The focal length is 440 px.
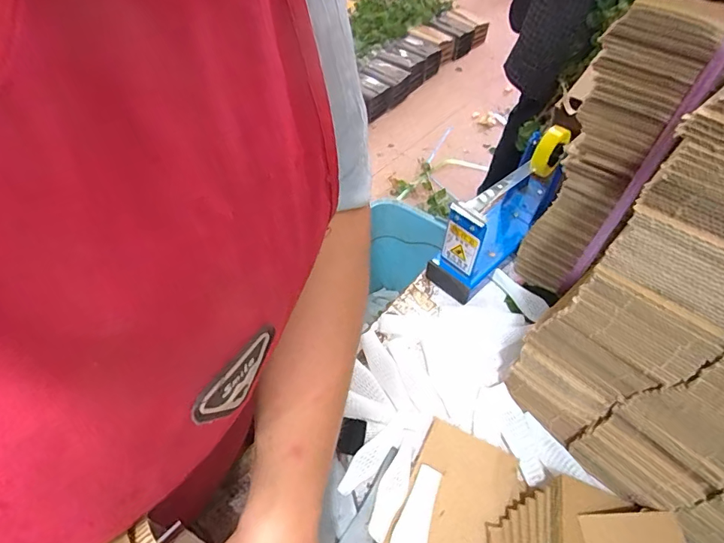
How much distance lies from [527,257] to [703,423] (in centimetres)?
25.6

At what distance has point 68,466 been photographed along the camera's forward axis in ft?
0.39

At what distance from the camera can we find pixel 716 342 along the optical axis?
24.3 centimetres

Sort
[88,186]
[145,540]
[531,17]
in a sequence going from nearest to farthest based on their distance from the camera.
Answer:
[88,186]
[145,540]
[531,17]

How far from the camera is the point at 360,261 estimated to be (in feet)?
0.97

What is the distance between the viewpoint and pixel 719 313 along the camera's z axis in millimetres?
237

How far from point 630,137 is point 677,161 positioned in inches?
6.75

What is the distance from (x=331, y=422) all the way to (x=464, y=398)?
8.10 inches

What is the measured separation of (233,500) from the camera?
0.38 m

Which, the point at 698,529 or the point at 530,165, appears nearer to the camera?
the point at 698,529

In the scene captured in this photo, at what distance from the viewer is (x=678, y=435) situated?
294 millimetres

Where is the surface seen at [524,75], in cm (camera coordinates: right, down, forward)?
(47.9, -57.3, 132.9)

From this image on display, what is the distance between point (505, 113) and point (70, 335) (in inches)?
102.57

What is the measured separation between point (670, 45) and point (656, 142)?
0.219 feet

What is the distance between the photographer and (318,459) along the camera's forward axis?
10.06 inches

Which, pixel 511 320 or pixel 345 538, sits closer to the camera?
pixel 345 538

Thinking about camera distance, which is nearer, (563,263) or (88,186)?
(88,186)

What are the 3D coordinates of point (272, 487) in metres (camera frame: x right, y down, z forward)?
(-0.050, 0.121, 0.241)

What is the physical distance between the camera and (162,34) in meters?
0.12

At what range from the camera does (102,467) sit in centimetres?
12.9

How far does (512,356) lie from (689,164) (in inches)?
11.17

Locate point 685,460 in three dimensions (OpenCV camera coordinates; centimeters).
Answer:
(22.6, 13.3, 30.1)

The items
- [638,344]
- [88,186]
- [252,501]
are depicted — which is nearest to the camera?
[88,186]
